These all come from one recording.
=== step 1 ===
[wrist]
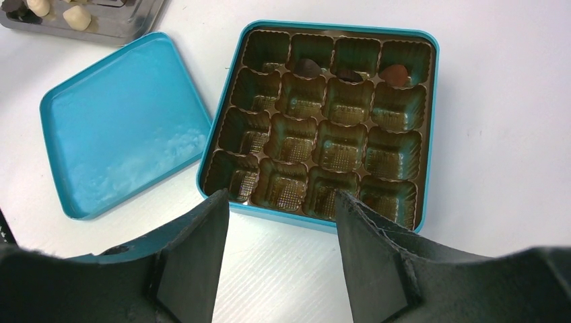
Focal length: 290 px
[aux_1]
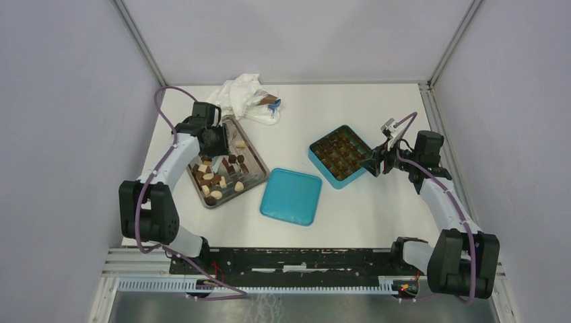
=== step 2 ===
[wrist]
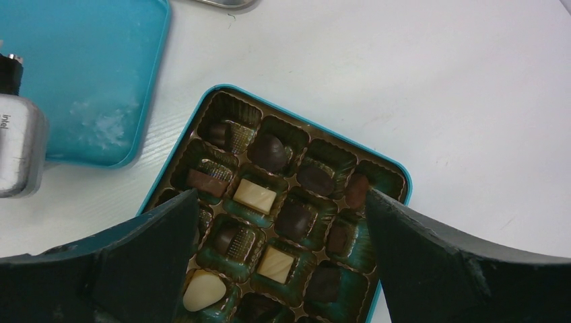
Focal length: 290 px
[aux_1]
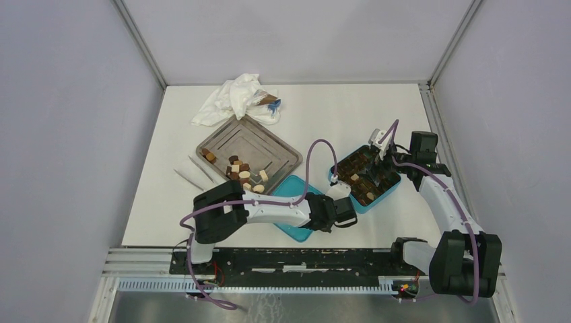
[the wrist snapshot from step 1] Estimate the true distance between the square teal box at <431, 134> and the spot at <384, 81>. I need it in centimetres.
About 6.2 cm.
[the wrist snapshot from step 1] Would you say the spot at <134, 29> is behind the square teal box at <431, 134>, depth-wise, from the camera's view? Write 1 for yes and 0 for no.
1
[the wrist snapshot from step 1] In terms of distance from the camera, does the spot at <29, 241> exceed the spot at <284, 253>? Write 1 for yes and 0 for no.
1
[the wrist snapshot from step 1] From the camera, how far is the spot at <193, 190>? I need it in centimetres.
About 30.4 cm.
